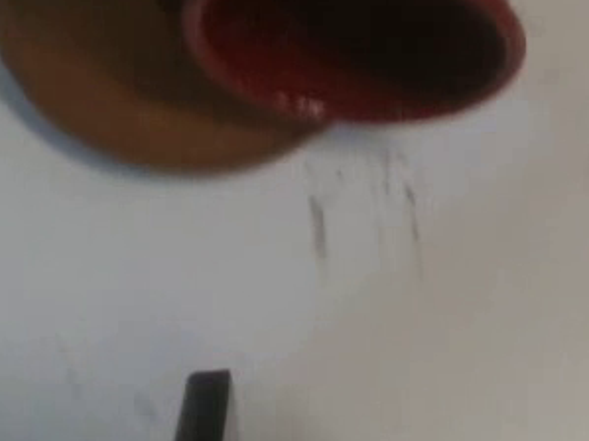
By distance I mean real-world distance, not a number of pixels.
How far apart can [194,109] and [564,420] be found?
0.540 ft

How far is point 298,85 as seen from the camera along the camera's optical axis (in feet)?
1.251

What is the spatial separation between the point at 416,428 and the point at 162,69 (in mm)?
151

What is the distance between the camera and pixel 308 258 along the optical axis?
416 millimetres

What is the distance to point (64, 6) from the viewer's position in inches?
16.42

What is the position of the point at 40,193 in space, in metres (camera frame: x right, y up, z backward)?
(-0.090, 0.009, -0.419)

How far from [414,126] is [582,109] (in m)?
0.062

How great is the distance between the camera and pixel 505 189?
426mm

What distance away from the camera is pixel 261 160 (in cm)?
41.3

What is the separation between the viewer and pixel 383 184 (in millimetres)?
425

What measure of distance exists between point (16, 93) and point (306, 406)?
153 millimetres

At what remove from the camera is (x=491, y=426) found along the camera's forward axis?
0.404 m

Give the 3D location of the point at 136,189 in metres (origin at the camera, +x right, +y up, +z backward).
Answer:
(-0.056, 0.011, -0.420)

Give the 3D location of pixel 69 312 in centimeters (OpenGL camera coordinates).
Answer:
(-7.7, -3.1, -40.8)

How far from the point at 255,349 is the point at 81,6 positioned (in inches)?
5.31

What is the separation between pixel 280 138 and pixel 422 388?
9.9 centimetres

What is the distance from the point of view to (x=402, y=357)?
40.9 centimetres

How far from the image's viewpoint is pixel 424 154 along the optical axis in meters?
0.428
